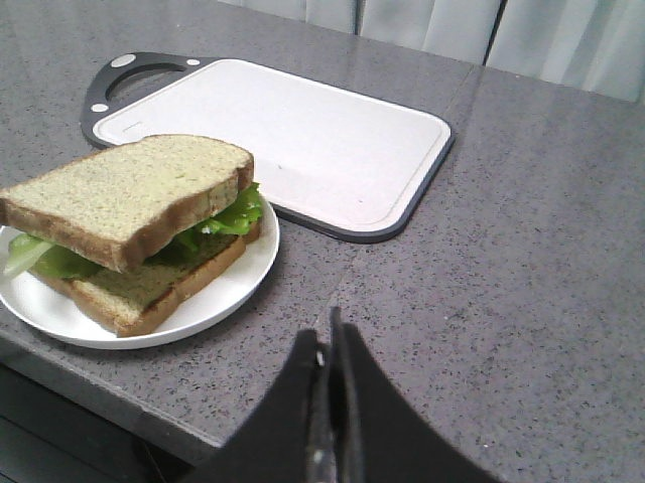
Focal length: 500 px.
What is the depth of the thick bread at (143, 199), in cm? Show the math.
Actual span ≈ 13.4 cm
Edges: (43, 238), (252, 158)
Span in pixels = sqrt((252 - 43)^2 + (238 - 158)^2) = 224 px
Distance = focal length * actual span / span in pixels = 500 * 13.4 / 224 = 29.9 cm
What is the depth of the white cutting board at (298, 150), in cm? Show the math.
Actual span ≈ 30.5 cm
Edges: (132, 103), (425, 187)
Span in pixels = sqrt((425 - 132)^2 + (187 - 103)^2) = 305 px
Distance = focal length * actual span / span in pixels = 500 * 30.5 / 305 = 50.0 cm
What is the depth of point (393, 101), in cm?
58.6
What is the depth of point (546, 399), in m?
0.294
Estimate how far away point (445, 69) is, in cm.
67.7
